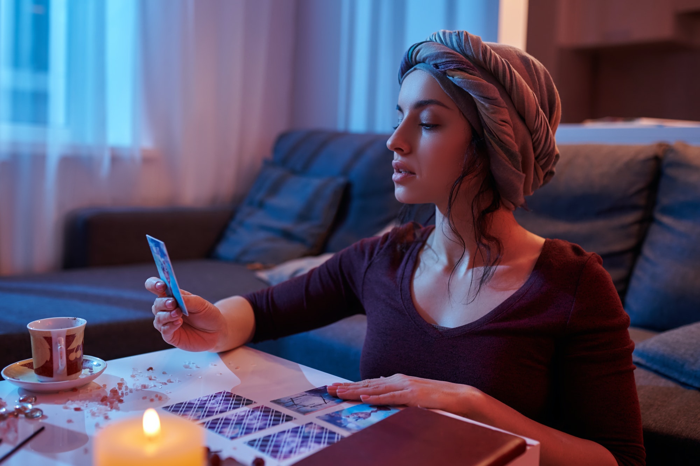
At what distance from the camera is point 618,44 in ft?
12.9

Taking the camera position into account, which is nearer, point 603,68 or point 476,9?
point 476,9

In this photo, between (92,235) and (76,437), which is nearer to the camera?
(76,437)

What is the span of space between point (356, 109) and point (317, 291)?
6.56ft

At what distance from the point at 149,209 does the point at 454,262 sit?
172 cm

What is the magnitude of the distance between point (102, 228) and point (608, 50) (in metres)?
3.52

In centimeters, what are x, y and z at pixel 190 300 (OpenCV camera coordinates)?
(-25, 11, 97)

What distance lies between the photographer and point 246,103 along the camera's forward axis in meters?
3.07

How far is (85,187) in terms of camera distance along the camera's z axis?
8.13 ft

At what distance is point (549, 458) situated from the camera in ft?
2.66

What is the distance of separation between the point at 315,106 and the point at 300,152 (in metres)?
0.57

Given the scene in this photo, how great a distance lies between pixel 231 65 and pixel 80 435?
2467 mm

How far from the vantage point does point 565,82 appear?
402 cm

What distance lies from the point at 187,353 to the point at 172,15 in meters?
2.02

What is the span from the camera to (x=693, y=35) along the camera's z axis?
3873mm

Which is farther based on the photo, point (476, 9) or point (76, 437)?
point (476, 9)

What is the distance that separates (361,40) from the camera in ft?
9.84

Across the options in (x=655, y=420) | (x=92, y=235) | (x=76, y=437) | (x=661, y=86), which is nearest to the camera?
(x=76, y=437)

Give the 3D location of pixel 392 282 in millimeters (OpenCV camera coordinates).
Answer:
(75, 89, 1087)

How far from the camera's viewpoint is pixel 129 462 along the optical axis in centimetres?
50

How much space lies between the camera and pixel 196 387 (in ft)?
2.81

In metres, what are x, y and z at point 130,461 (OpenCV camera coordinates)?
(-0.18, 0.19, 0.50)

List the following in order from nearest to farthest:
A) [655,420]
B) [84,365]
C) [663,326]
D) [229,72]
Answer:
[84,365]
[655,420]
[663,326]
[229,72]
